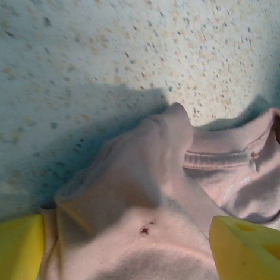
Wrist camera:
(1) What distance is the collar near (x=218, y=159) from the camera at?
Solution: roughly 145mm
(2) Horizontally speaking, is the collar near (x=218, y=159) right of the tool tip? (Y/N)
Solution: Y
